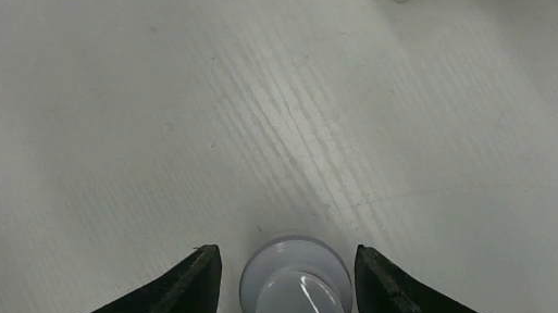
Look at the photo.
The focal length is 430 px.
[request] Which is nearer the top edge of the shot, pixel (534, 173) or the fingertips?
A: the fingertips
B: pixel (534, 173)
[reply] B
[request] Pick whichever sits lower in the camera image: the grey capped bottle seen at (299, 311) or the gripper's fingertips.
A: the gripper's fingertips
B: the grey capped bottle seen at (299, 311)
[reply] B
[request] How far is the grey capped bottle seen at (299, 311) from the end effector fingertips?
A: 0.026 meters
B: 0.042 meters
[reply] A
